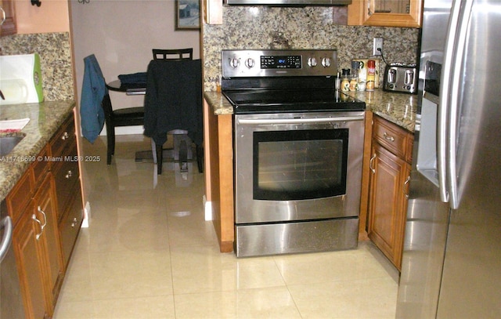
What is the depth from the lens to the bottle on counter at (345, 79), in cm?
351.6
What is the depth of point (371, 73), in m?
3.520
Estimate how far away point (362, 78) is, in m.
3.523
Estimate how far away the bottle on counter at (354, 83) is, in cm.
352.0
